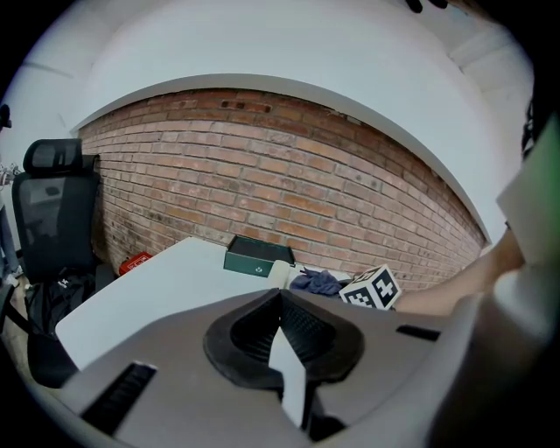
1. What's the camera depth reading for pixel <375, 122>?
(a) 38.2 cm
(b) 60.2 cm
(a)
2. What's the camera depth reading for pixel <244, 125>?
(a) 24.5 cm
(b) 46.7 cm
(b)
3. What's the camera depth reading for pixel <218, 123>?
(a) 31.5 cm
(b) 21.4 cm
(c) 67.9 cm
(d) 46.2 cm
(d)
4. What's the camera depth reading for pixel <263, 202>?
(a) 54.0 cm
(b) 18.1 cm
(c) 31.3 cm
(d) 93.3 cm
(a)
